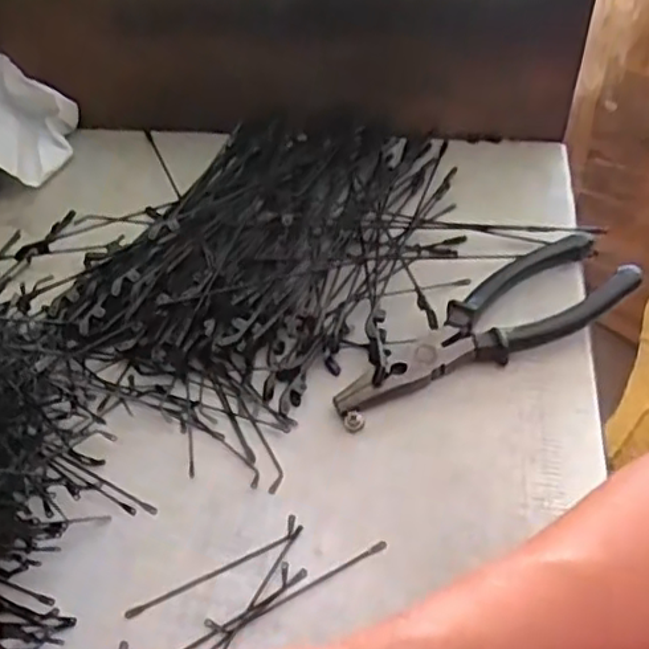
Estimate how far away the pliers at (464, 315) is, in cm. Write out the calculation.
Edge pixels: (338, 414), (634, 264)
Physical span across the line of sight ≈ 17.9 cm
Apparent span = √((634 - 338)² + (414 - 264)²) = 332 px
Focal length ≈ 750 px
Depth = focal length · physical span / apparent span = 750 · 17.9 / 332 = 40.4 cm
